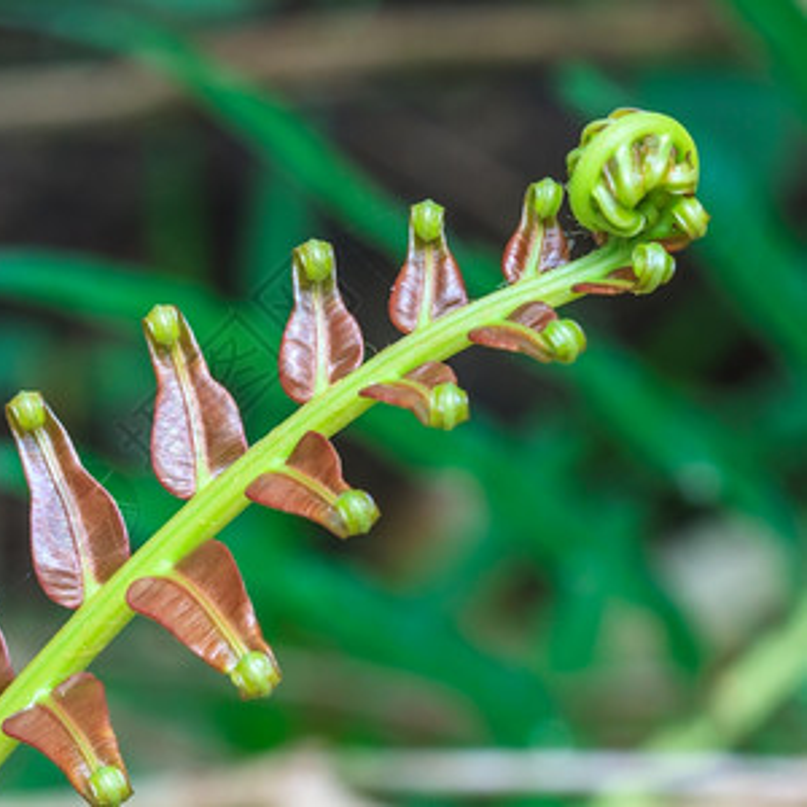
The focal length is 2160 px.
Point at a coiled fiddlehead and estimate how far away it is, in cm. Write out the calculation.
Position in the image: (636, 181)
Edges: (585, 130), (698, 238)
Span in the image = sqrt((698 - 585)**2 + (238 - 130)**2) = 156 px
True span ~ 1.8 cm
Depth = focal length * true span / span in the image = 2160 * 1.8 / 156 = 24.9 cm
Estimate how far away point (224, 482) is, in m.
0.255
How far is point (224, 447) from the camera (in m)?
0.264
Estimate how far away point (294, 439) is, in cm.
25.4
